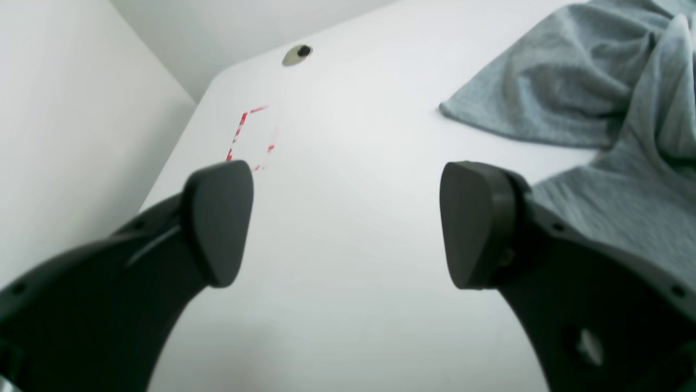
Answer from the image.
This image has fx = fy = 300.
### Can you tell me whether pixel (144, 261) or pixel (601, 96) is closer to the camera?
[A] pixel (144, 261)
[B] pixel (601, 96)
A

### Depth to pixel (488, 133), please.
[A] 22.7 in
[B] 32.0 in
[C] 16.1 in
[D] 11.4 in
D

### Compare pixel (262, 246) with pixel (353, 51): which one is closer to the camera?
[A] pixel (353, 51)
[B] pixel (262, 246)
B

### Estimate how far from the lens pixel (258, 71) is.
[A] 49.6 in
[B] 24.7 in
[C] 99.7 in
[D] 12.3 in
B

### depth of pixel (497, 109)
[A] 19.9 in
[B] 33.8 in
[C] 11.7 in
C

